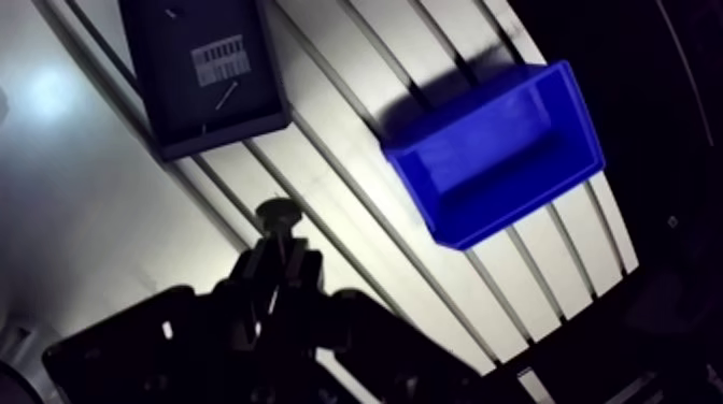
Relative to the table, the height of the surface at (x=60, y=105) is zero inches.
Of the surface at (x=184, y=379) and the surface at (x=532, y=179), the surface at (x=184, y=379) is higher.
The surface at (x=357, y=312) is eleven inches above the table.
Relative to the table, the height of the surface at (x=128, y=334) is eleven inches.
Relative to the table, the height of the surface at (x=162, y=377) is twelve inches.
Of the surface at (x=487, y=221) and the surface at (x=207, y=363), the surface at (x=487, y=221) is lower.
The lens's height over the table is fifteen inches.
